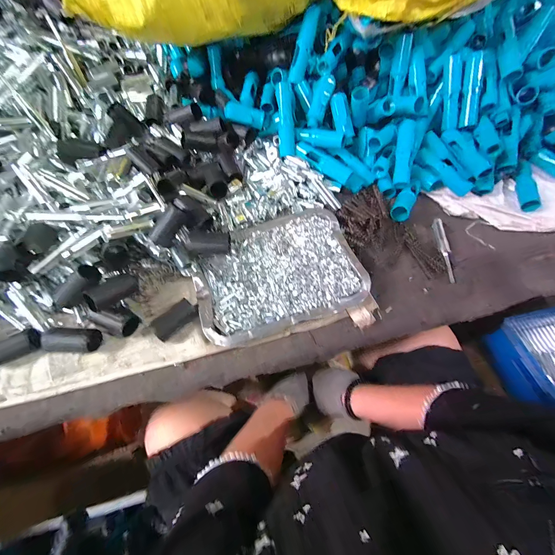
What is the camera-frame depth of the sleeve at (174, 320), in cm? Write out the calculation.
Opposite edges: (155, 335), (196, 305)
True size across the line of sight: about 7.3 cm
Apparent size = sqrt((196 - 155)^2 + (335 - 305)^2) = 51 px
Focal length: about 270 px
Depth = focal length * true size / apparent size = 270 * 7.3 / 51 = 38.6 cm
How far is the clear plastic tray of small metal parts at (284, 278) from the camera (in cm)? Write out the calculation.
Opposite edges: (197, 305), (368, 273)
True size across the line of sight: about 27.4 cm
Apparent size = sqrt((368 - 197)^2 + (305 - 273)^2) = 174 px
Depth = focal length * true size / apparent size = 270 * 27.4 / 174 = 42.5 cm
